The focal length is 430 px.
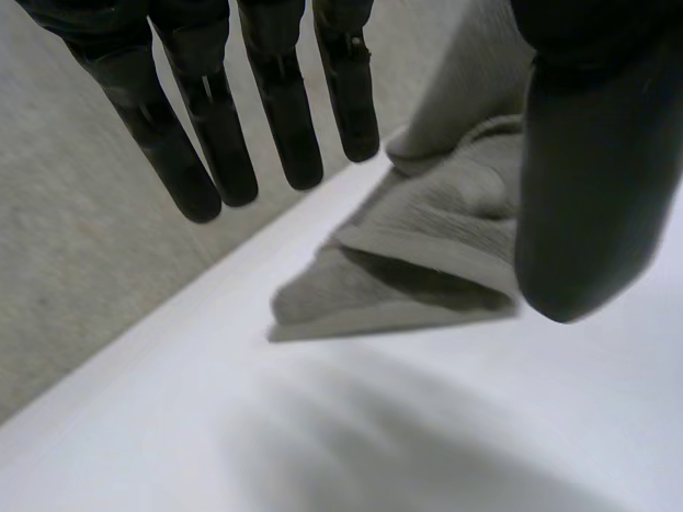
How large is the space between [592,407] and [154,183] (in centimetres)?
61.9

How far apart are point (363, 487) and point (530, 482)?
0.237 ft

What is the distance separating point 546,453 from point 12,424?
2.006ft

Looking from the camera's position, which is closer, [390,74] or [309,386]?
[309,386]

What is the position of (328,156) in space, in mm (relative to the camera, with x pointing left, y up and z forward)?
(24, 184, 796)

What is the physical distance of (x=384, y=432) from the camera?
0.715ft

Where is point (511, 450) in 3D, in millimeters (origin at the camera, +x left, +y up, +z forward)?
(-72, -82, 180)

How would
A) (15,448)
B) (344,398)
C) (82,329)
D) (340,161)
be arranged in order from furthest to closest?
(340,161) → (82,329) → (15,448) → (344,398)

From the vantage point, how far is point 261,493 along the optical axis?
0.219m

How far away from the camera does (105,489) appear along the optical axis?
28.9 centimetres

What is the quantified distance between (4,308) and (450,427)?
0.591 metres

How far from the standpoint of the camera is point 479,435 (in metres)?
0.192

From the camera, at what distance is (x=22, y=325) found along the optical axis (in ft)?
1.821

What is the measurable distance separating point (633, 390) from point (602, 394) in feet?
0.038

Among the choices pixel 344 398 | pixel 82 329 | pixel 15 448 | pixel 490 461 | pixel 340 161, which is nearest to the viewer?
pixel 490 461

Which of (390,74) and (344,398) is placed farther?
(390,74)

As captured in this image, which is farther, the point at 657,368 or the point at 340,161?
the point at 340,161

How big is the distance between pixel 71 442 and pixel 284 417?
25.0 centimetres

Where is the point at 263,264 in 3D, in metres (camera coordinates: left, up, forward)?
(0.100, -0.011, 0.555)

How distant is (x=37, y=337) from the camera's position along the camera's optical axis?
565 mm

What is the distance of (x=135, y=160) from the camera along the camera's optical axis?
619 millimetres

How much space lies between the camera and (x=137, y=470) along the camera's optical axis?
0.950 ft

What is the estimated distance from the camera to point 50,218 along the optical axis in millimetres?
565
